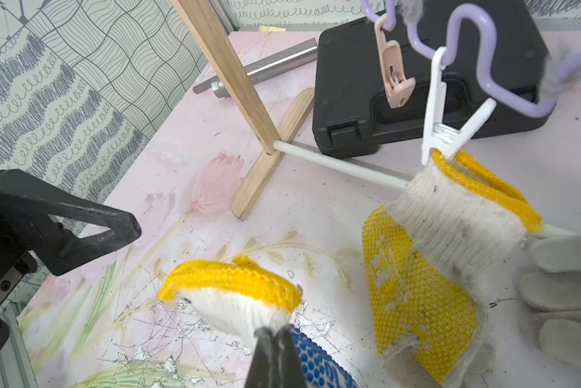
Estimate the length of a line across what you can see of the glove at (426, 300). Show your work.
Actual size ≈ 18.3 cm
Edges: (398, 383), (475, 161)
Size in pixels = √((475 − 398)² + (383 − 161)²) = 235 px
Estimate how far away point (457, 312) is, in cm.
18.7
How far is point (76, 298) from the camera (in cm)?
47.4
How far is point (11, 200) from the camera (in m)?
0.152
